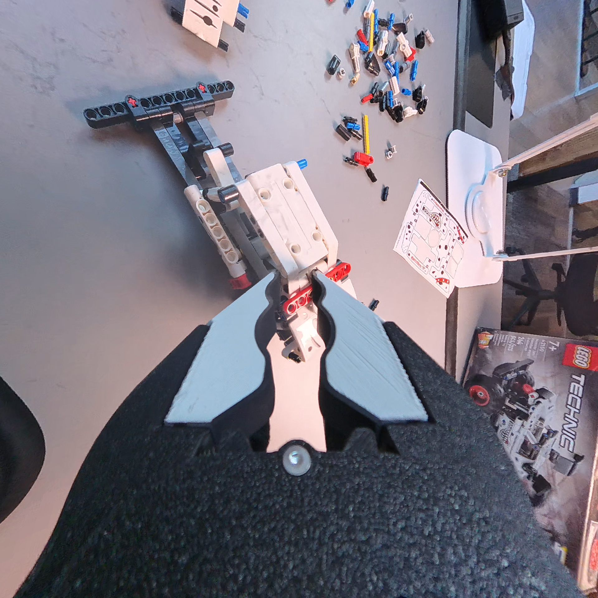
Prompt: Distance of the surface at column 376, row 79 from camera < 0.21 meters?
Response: No

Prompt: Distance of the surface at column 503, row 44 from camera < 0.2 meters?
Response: No

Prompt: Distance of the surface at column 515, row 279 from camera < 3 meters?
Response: Yes

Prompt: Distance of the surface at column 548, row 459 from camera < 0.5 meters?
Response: Yes

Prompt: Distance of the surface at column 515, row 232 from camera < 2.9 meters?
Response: Yes

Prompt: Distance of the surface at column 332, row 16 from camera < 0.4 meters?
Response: Yes

